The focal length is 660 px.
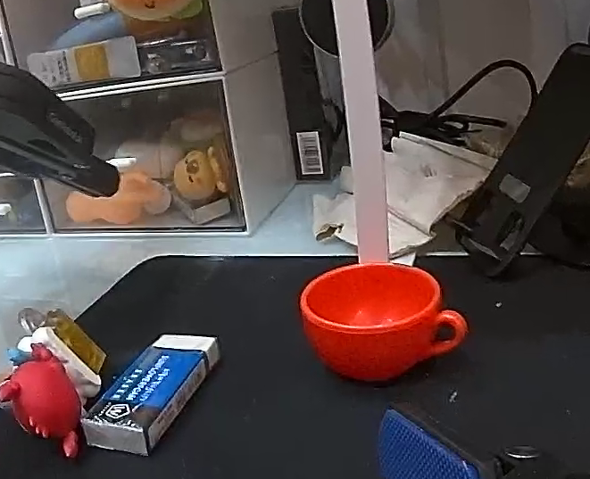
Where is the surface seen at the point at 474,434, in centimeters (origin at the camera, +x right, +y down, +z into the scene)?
(5.7, 5.9, 19.3)

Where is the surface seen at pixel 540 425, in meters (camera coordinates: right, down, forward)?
(0.078, 0.056, 0.191)

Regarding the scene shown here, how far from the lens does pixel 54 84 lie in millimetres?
390

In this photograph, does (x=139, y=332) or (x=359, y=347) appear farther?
(x=139, y=332)

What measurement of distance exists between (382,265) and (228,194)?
158 millimetres

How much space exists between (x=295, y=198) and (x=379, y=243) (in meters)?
0.192

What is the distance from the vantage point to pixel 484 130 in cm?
40.8

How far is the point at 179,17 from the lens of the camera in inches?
12.95

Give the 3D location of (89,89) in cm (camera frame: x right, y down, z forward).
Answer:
(-12.2, -9.2, 38.0)

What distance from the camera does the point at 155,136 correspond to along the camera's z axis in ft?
1.269

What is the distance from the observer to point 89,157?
288 mm

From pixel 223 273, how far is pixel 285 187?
0.414ft

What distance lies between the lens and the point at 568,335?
0.772 ft

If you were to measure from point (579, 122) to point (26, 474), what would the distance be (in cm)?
26.1

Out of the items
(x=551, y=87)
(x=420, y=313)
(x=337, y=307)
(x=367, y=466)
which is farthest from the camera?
(x=551, y=87)

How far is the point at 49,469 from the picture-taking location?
7.73 inches

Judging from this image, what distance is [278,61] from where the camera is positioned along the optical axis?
434 millimetres

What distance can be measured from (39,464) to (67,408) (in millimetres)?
23

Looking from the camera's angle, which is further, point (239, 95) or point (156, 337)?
point (239, 95)

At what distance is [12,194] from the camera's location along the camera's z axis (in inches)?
16.79

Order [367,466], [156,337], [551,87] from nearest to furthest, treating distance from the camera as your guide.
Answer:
[367,466] → [156,337] → [551,87]

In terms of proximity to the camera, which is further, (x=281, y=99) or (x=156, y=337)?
(x=281, y=99)

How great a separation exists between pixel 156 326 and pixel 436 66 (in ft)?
0.987
